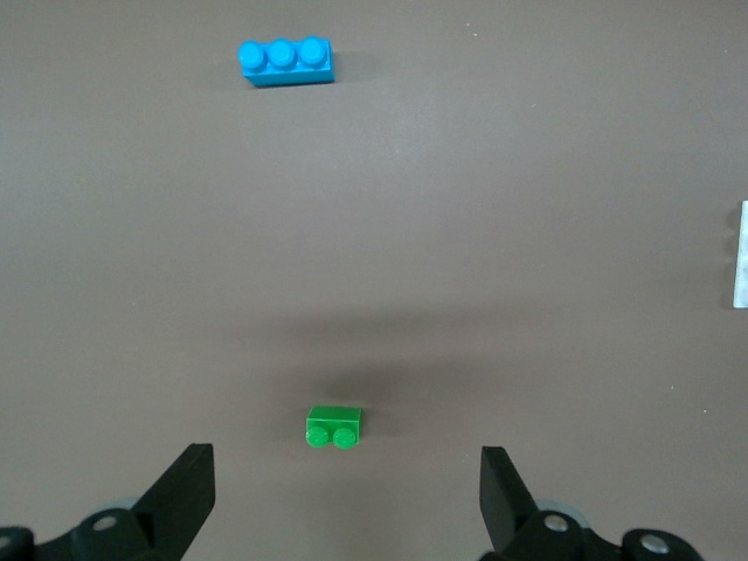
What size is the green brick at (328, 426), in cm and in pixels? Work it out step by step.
True span: about 6.4 cm
Opposite edges: (307, 426), (360, 428)
Span in the image = sqrt((360 - 307)^2 + (428 - 426)^2) = 53 px
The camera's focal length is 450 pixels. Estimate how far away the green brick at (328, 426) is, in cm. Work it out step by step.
Distance = focal length * true span / span in the image = 450 * 6.4 / 53 = 54.3 cm
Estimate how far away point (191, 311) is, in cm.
56.2
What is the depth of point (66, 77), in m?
0.52
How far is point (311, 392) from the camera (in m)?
0.58
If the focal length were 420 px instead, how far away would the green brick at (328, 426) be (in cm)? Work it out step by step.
Distance = focal length * true span / span in the image = 420 * 6.4 / 53 = 50.7 cm
